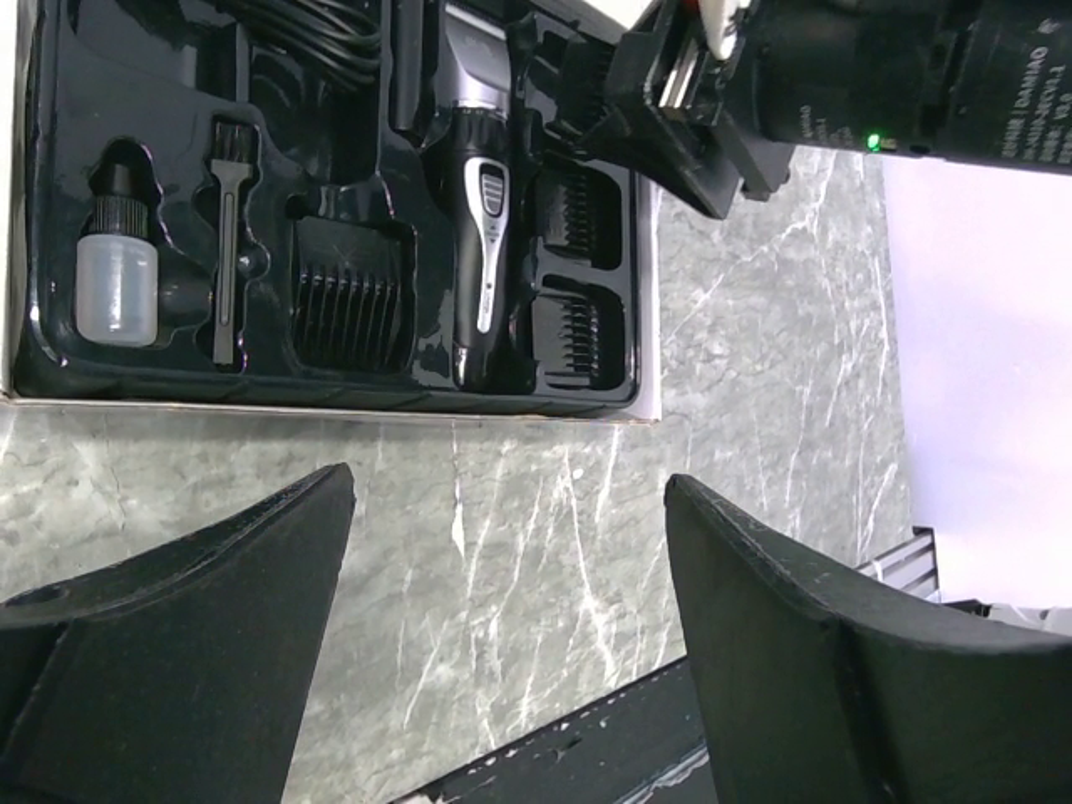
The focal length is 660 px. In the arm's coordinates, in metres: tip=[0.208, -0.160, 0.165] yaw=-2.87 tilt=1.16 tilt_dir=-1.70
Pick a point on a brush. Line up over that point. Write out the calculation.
Brush: pixel (231, 138)
Going straight down, the gripper lands at: (259, 482)
Gap right in the image ≈ -0.037 m
Gap up in the image ≈ 0.112 m
Image right, in the arm's axes = (cos(yaw), sin(yaw)) = (cos(-2.87), sin(-2.87)) = (-0.963, -0.268)
Image up, in the arm's axes = (-sin(yaw), cos(yaw)) = (0.268, -0.963)
Move = gap right × image right + gap up × image up = -0.037 × (-0.963, -0.268) + 0.112 × (0.268, -0.963) = (0.066, -0.098) m
Target = tip + move = (0.208, -0.160) + (0.066, -0.098) = (0.274, -0.258) m
Distance to move = √(0.066² + (-0.098)²) = 0.118 m
Lined up before moving (within 0.02 m)? 0.118 ≥ 0.02, so no
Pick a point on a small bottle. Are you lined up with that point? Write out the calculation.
Small bottle: pixel (118, 272)
Going straight down, the gripper lands at: (259, 482)
Gap right in the image ≈ -0.065 m
Gap up in the image ≈ 0.060 m
Image right, in the arm's axes = (cos(yaw), sin(yaw)) = (cos(-2.87), sin(-2.87)) = (-0.963, -0.268)
Image up, in the arm's axes = (-sin(yaw), cos(yaw)) = (0.268, -0.963)
Move = gap right × image right + gap up × image up = -0.065 × (-0.963, -0.268) + 0.060 × (0.268, -0.963) = (0.079, -0.040) m
Target = tip + move = (0.208, -0.160) + (0.079, -0.040) = (0.287, -0.200) m
Distance to move = √(0.079² + (-0.040)²) = 0.089 m
Lined up (within 0.02 m)? 0.089 ≥ 0.02, so no
